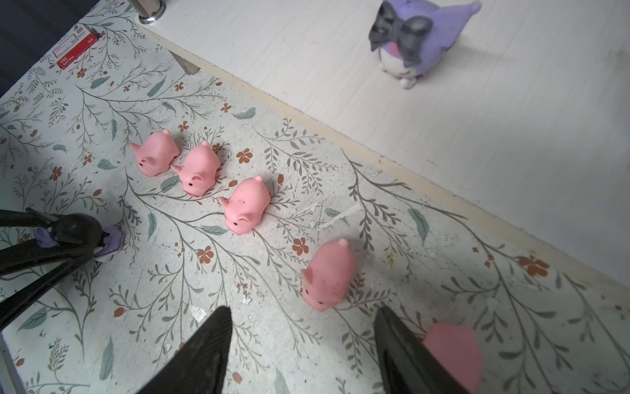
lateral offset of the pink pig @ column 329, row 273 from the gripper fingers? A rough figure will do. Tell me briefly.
Roughly 0.02 m to the right for the pink pig @ column 329, row 273.
